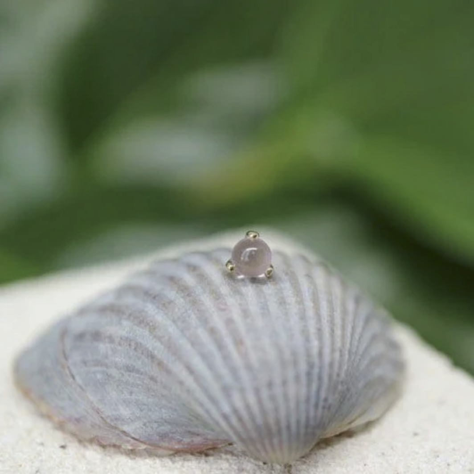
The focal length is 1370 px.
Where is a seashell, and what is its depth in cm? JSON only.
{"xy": [216, 360], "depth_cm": 11.0}
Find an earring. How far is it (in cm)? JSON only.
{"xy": [251, 257], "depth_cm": 11.6}
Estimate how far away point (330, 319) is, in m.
0.115
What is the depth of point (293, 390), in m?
0.108
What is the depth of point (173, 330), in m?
0.114
